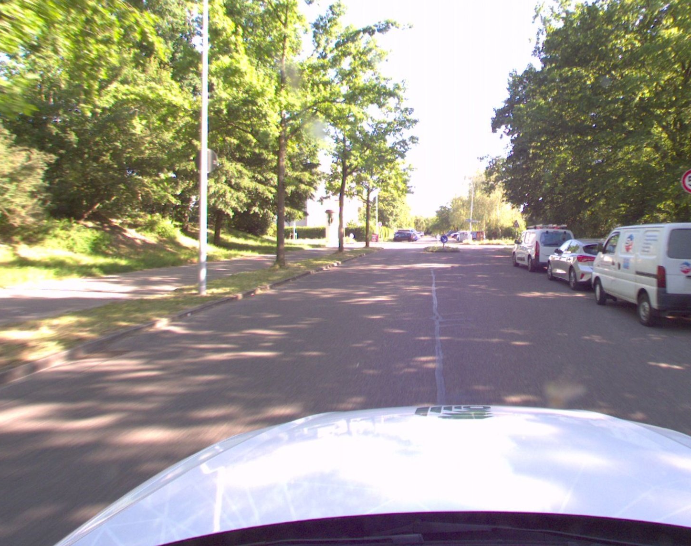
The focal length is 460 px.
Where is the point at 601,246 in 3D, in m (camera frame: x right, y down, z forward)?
(5.81, -0.55, 9.53)

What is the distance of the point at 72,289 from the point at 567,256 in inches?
515

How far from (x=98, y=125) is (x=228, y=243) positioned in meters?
16.5

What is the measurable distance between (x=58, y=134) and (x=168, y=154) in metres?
4.05

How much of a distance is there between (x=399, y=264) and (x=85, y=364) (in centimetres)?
1783

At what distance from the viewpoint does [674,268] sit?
651 cm

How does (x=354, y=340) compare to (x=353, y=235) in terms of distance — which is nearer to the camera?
(x=354, y=340)

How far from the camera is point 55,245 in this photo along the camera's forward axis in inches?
736

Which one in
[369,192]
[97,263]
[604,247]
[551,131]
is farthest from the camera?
[369,192]

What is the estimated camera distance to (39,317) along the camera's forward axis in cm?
973

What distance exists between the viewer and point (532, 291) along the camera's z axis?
11.6 m

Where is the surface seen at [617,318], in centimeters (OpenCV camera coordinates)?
(501, 87, 776)

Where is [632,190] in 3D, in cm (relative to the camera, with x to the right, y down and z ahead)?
(998, -276, 1421)

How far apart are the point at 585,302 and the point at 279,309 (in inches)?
263

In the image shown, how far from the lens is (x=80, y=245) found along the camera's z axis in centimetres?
1930

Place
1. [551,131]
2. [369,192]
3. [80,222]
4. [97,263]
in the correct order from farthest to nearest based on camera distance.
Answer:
[369,192] → [80,222] → [97,263] → [551,131]

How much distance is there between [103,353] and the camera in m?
7.29

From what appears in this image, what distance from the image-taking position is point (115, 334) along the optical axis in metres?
7.96

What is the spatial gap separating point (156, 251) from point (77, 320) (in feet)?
46.0

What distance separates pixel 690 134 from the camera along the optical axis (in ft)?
40.8

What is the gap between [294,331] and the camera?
7.91m

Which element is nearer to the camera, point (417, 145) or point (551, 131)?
point (551, 131)

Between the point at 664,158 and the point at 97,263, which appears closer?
the point at 664,158
